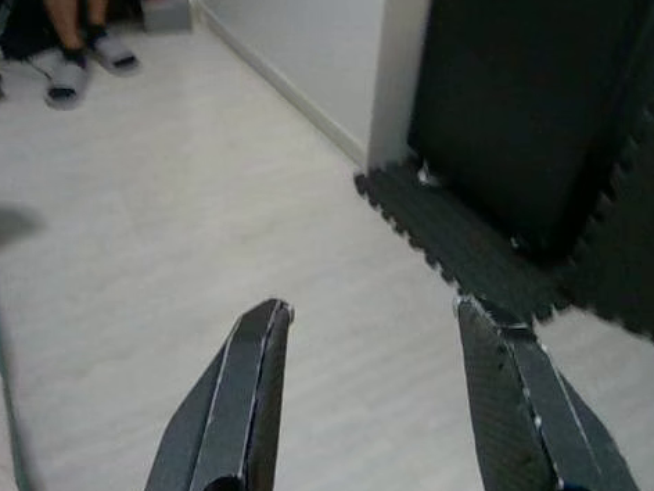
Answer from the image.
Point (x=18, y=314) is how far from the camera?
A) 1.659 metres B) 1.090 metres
B
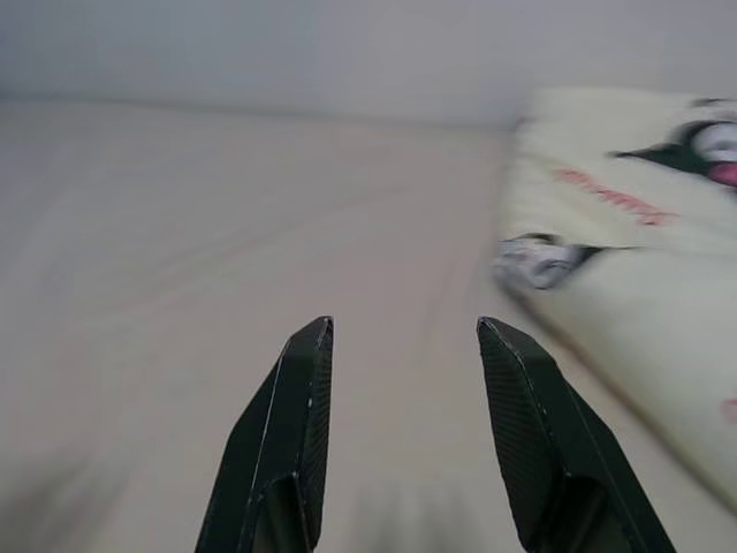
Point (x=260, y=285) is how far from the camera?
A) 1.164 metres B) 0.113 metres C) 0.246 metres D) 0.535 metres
D
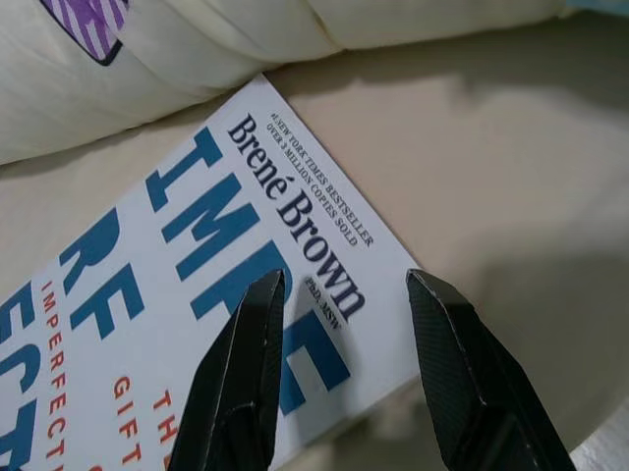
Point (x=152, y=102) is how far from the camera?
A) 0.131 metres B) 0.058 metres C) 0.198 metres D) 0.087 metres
C
